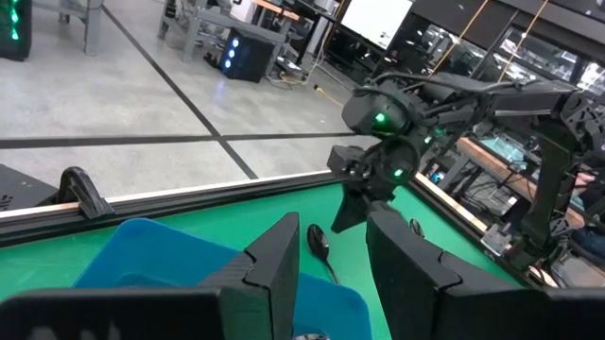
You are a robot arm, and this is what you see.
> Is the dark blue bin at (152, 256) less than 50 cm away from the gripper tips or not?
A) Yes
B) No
A)
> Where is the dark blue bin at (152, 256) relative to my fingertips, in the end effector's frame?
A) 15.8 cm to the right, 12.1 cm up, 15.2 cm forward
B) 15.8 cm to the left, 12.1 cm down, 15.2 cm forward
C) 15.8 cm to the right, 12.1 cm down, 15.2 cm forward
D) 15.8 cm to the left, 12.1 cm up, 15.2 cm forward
B)
